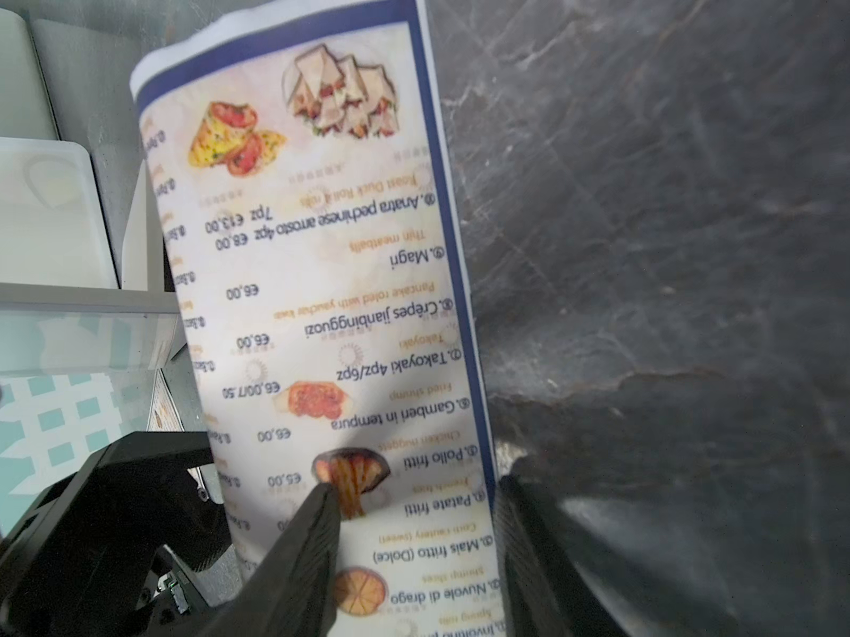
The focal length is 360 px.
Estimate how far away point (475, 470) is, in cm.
9.5
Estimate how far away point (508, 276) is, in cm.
8.5
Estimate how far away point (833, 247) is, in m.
0.051
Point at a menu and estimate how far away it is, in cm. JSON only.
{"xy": [291, 125], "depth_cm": 8.7}
